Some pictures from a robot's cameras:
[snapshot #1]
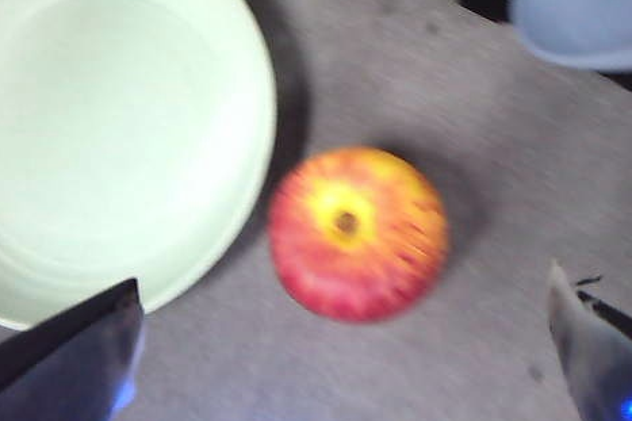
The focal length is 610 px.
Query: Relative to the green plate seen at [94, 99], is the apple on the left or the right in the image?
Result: right
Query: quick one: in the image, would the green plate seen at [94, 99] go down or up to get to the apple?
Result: down
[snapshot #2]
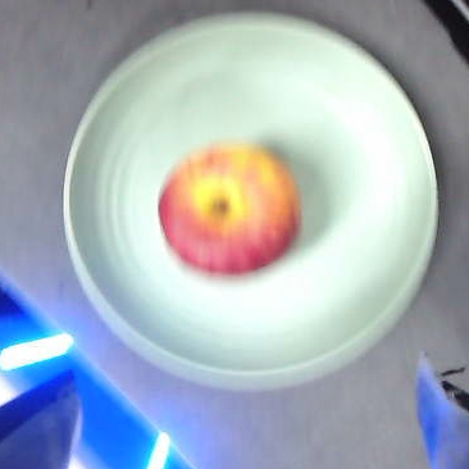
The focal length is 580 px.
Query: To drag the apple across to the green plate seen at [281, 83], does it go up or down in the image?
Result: up
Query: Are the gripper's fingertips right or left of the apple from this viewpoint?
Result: right
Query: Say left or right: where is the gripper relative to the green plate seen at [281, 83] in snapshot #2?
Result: left
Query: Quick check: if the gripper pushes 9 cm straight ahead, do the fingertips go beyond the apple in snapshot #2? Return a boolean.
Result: false
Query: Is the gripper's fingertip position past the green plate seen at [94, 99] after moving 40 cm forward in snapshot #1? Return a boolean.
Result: true
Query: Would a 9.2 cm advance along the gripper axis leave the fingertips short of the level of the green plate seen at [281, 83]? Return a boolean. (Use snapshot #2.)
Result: true
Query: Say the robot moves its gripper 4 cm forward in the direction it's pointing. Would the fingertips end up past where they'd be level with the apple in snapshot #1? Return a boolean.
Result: false
